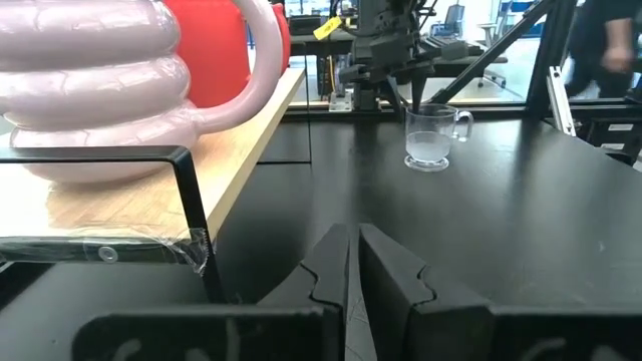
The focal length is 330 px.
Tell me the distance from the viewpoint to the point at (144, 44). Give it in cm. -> It's 14.7 cm away.
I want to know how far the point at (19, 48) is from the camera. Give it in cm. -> It's 12.3 cm away.
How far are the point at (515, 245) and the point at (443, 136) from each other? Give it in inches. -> About 7.4 in, straight-line.
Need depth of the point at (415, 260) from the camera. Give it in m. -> Close to 0.077 m.
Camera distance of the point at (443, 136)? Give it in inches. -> It's 18.3 in away.
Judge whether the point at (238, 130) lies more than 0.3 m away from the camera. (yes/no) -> no
